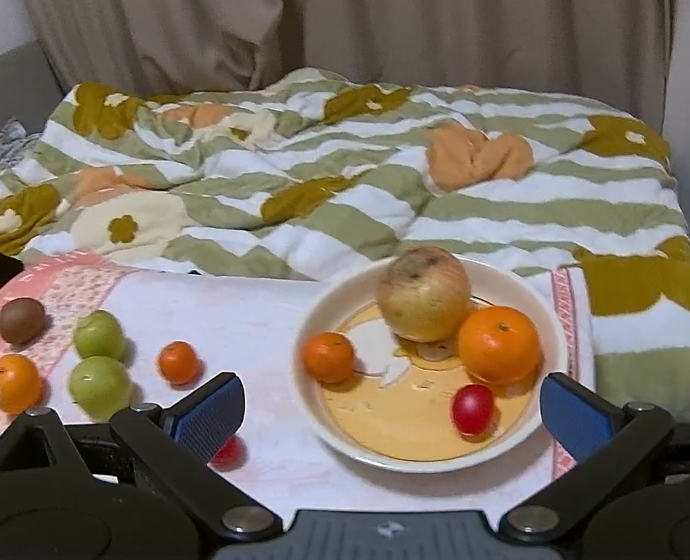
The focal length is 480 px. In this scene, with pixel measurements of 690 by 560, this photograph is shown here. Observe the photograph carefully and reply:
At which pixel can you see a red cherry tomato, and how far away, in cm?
(474,410), 29.5 cm

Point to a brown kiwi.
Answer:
(21,321)

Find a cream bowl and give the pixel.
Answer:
(537, 318)

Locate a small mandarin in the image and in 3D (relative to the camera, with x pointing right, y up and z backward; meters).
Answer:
(178, 363), at (-0.134, -0.067, -0.371)

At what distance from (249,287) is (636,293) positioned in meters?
0.420

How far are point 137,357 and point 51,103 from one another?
166.6cm

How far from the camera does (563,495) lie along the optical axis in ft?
0.199

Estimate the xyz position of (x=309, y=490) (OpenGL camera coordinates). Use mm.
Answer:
(-25, -138, -299)

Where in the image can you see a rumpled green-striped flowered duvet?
[355,189]

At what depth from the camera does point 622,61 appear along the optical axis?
45.13 inches

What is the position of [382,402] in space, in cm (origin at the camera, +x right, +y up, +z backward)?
(2.6, -8.7, -33.8)

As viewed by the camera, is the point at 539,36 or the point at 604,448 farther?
the point at 539,36

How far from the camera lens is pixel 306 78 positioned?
4.421ft

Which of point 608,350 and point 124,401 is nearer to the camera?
point 124,401

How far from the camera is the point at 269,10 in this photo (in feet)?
3.975

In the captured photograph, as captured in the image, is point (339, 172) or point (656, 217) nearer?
point (656, 217)

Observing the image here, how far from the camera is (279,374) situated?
37.9cm

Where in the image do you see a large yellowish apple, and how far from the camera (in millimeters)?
[423,294], 334 millimeters

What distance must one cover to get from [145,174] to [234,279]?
0.705 meters

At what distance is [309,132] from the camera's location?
3.825 feet

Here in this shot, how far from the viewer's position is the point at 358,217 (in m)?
0.771

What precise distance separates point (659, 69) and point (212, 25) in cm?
132.4

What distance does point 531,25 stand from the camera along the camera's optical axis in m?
1.174
